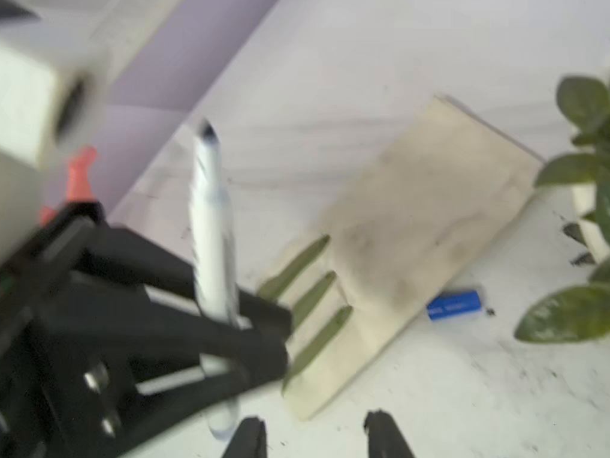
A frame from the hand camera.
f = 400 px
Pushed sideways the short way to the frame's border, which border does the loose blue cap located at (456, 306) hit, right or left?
Right

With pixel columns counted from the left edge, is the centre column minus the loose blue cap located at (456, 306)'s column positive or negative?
Negative

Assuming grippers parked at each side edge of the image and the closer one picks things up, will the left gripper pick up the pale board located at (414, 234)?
No

